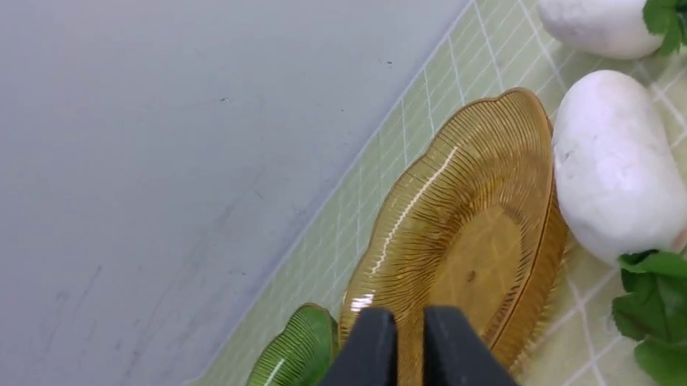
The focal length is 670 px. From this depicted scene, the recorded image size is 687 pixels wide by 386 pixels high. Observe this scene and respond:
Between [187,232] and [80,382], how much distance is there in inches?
15.22

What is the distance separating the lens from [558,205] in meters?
0.312

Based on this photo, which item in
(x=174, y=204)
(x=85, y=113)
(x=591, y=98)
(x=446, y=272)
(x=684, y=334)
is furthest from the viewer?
(x=174, y=204)

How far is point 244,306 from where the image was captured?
1045 mm

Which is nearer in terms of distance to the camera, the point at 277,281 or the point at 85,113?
the point at 85,113

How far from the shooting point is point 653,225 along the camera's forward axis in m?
0.271

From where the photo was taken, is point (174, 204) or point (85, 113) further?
point (174, 204)

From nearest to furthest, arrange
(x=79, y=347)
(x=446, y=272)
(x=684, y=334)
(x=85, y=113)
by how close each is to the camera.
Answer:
(x=684, y=334) → (x=446, y=272) → (x=85, y=113) → (x=79, y=347)

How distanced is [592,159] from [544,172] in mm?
121

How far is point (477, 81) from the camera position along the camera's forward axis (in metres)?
0.613

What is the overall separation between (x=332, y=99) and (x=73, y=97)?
0.314 meters

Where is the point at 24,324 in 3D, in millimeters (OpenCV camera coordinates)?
(-488, 202, 1070)

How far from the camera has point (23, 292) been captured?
3.384 feet

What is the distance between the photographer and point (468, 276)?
461 mm

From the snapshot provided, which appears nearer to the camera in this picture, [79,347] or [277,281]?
[277,281]

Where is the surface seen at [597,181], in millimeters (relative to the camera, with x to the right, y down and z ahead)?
(111, -5, 287)

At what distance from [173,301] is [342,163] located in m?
0.363

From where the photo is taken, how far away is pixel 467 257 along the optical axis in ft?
1.557

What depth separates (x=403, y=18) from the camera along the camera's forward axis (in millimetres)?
767

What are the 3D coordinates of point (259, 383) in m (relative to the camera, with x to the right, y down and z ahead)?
(-0.082, 0.188, 0.670)

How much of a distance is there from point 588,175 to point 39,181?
2.632 feet

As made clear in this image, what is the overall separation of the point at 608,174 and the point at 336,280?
0.462 metres

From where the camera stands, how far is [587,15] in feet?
1.197
